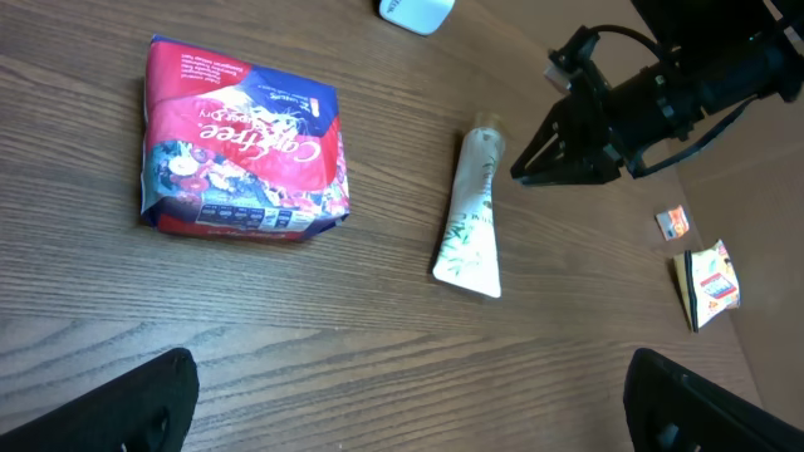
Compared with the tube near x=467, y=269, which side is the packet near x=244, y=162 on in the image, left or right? Left.
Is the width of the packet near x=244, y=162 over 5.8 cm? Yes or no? Yes.
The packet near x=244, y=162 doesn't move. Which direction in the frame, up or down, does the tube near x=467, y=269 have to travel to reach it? Up.
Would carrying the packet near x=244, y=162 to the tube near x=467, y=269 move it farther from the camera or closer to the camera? Farther.
